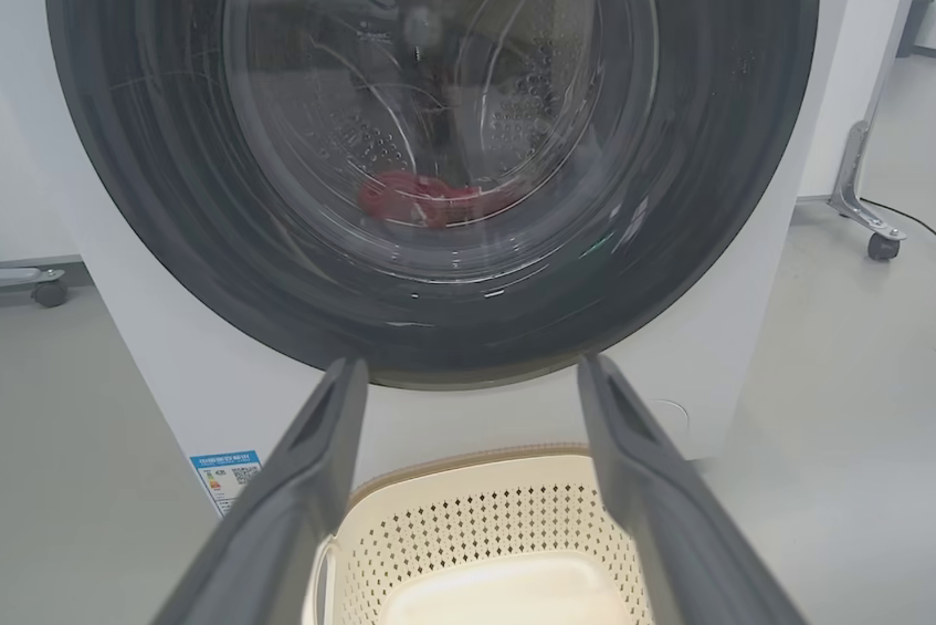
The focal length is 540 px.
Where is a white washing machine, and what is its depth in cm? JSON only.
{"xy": [411, 149], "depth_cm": 45.0}
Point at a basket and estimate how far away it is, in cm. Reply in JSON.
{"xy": [475, 564], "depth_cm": 50.7}
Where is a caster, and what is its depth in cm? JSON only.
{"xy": [883, 249], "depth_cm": 96.8}
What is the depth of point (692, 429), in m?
0.555
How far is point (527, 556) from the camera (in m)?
0.511
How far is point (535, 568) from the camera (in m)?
0.509
